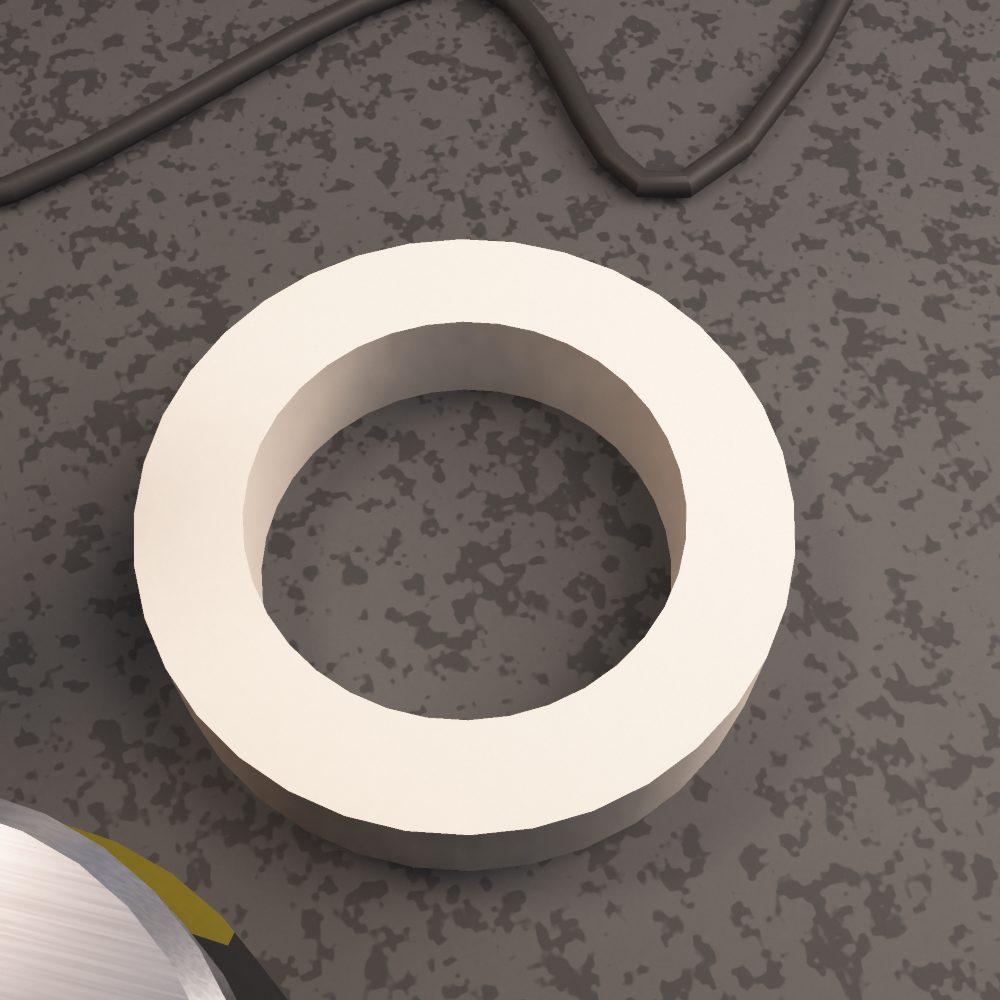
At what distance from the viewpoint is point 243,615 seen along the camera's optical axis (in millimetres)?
248

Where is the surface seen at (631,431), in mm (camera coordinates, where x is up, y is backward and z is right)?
(13, -280, 24)

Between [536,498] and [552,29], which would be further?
[552,29]

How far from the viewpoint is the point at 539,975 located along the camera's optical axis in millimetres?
246

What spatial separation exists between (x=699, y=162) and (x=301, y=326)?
96mm

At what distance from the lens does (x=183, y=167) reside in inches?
12.62

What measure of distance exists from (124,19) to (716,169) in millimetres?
138

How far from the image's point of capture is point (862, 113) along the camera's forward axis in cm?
32.9

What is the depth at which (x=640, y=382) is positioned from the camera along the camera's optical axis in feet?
0.883

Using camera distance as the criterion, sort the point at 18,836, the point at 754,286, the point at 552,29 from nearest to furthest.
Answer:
the point at 18,836 < the point at 754,286 < the point at 552,29

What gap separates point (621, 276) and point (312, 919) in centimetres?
12.7

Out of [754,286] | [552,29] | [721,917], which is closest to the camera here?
[721,917]

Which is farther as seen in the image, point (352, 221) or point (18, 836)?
point (352, 221)

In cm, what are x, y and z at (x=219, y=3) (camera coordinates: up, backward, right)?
(11.3, -34.2, -6.4)

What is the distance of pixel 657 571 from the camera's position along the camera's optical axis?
0.279 m

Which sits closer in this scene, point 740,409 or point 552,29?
point 740,409

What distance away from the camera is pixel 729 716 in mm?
245

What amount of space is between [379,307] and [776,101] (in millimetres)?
106

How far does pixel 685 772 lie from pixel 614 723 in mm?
18

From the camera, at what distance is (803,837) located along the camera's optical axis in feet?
0.842

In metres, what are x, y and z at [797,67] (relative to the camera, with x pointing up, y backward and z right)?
(0.094, -0.327, 0.065)

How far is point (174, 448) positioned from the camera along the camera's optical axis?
0.861 feet

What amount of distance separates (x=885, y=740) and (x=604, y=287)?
0.315ft
